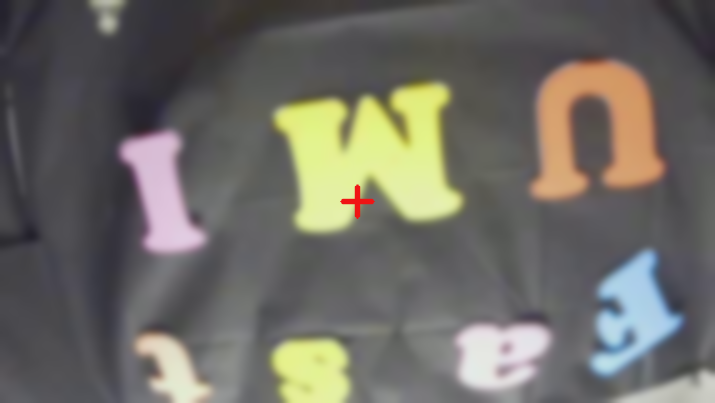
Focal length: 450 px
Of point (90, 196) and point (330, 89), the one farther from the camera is point (90, 196).
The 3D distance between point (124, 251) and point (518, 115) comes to 97.8 cm.
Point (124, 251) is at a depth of 101.4 cm.
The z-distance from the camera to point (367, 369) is 112.5 cm.
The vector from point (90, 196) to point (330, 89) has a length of 67.4 cm.
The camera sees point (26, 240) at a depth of 98.5 cm.
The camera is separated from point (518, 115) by 81.4 cm.
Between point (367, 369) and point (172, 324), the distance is 54.0 cm.
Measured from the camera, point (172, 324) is 112.0 cm away.
